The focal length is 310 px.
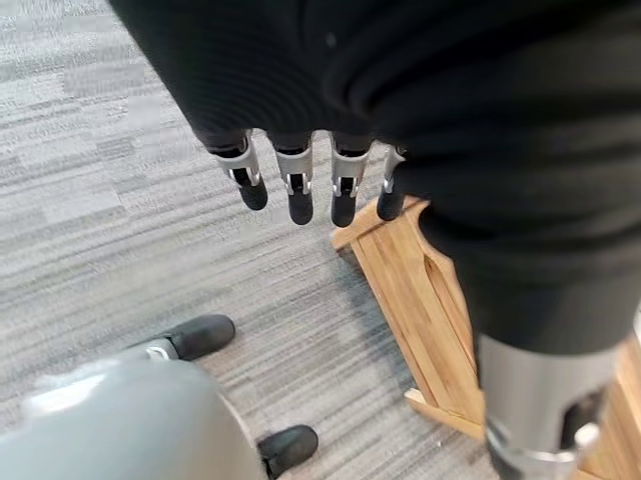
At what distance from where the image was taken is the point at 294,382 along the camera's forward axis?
0.592 metres

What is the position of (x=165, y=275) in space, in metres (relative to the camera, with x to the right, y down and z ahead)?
(-0.281, 0.029, 0.547)

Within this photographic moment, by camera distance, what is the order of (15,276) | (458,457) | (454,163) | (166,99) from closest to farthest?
(454,163), (15,276), (166,99), (458,457)

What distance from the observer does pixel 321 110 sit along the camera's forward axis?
0.257ft

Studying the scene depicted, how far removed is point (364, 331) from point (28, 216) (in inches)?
24.32

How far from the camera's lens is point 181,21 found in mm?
59

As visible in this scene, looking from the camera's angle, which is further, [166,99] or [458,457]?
[458,457]

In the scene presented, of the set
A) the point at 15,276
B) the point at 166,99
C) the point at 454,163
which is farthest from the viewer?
the point at 166,99

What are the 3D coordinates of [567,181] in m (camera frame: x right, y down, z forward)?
(0.037, -0.012, 0.048)

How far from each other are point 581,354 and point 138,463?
21.0 centimetres

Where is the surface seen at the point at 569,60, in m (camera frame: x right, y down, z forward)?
(0.033, -0.027, 0.042)

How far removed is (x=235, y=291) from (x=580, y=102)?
1.903 feet

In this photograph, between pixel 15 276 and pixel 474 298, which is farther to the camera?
pixel 15 276

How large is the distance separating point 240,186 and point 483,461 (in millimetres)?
851

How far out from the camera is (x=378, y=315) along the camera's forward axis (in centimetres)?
67.4

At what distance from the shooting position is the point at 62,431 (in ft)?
0.568

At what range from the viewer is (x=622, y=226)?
0.050m

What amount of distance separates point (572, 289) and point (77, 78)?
2.475ft

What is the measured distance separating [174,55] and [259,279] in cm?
54.6

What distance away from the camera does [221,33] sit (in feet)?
0.198

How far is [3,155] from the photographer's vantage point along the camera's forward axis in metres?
0.494

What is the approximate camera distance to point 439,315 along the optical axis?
1.481ft

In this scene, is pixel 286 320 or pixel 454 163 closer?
pixel 454 163
